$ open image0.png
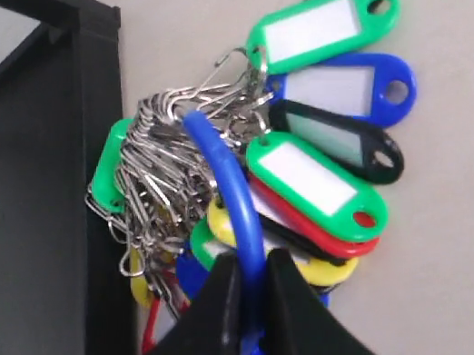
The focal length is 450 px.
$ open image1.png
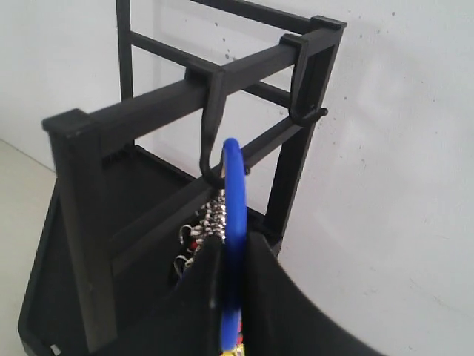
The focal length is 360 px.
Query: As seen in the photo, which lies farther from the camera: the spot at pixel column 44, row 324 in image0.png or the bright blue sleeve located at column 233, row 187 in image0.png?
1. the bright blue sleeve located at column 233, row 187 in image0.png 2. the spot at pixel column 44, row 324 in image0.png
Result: 2
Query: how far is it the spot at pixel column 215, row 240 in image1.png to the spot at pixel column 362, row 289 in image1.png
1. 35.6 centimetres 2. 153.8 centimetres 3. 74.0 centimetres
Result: 1
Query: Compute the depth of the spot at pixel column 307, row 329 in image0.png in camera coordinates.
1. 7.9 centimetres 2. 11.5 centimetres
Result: 1
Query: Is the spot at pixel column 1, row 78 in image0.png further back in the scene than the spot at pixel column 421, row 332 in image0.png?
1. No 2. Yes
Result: 2
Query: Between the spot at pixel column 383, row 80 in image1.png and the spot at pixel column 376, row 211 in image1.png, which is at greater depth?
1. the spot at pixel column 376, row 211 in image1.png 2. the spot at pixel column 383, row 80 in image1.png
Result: 1
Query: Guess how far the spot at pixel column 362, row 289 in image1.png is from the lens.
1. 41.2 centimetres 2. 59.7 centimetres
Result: 1
